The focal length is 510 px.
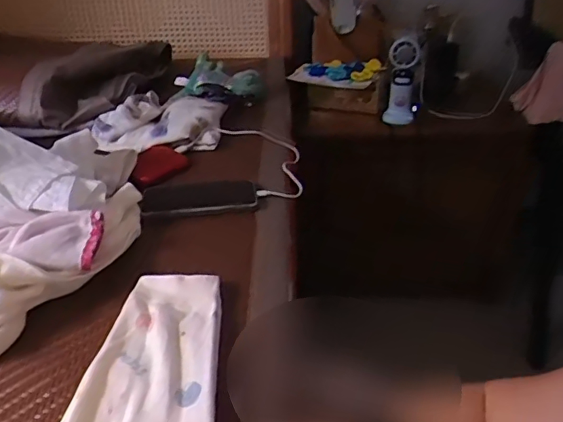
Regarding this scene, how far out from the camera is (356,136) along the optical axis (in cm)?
102.3

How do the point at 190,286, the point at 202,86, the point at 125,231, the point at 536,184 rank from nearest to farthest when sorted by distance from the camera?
the point at 190,286 < the point at 125,231 < the point at 202,86 < the point at 536,184

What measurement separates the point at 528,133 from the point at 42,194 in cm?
90.7

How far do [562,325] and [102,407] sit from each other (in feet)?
4.175

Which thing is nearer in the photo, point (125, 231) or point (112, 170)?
point (125, 231)

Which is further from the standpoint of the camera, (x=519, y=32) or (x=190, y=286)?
(x=519, y=32)

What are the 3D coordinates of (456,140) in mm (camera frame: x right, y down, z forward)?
(364, -146, 1054)

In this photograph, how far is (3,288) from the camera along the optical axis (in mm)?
487

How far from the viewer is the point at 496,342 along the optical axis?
4.430ft

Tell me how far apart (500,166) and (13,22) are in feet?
4.113

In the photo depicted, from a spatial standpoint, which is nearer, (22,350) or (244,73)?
(22,350)

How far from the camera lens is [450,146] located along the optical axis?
1063 millimetres

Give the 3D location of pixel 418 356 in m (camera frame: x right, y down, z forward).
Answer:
(0.364, 0.385, 1.343)

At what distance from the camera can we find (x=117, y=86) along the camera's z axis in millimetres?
1045

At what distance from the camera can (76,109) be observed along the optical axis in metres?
0.941

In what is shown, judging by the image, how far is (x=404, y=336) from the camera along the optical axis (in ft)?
4.362

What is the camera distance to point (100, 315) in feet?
1.765

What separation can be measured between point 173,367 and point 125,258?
0.209 metres

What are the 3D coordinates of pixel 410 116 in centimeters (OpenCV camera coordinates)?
(26.6, -19.5, 104.4)

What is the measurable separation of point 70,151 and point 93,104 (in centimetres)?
25.1

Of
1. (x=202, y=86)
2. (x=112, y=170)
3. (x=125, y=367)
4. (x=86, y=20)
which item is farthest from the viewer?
(x=86, y=20)

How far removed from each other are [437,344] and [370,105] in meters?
0.673

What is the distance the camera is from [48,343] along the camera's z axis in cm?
50.4
